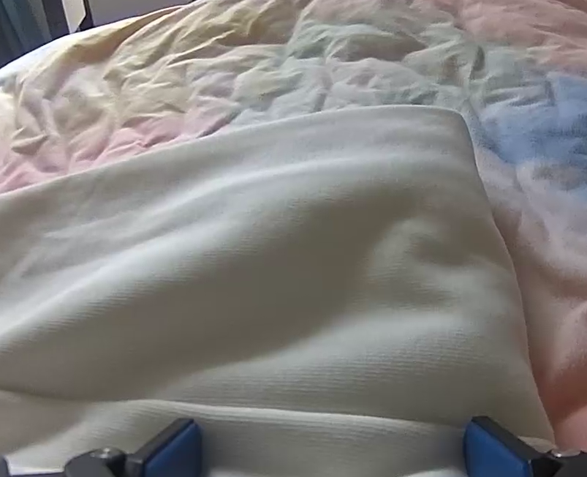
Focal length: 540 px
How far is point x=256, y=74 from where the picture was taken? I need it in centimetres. around 45.2 centimetres
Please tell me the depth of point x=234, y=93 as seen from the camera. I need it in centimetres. around 44.1 centimetres
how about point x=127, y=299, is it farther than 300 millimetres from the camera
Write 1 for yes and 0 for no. 0
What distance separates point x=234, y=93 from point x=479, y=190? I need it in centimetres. around 27.5 centimetres
